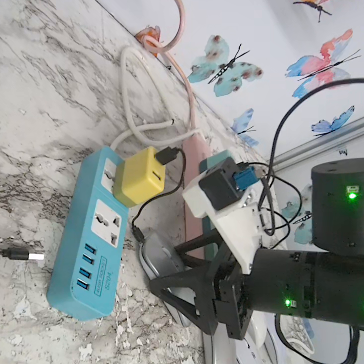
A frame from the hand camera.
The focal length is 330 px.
Prompt: Judging by depth only, is the point at (149, 57) nearer to the viewer than the turquoise plastic power strip located at (89, 260)? True or false?
Response: false

Prompt: the depth at the yellow cube charger located at (143, 174), in cm?
Response: 30.5 cm

Prompt: how far between the turquoise plastic power strip located at (89, 260) and the yellow cube charger located at (143, 174)
(Unit: cm)
Response: 8.8 cm

Prompt: Camera distance of the point at (136, 258), in cm?
Response: 36.5 cm

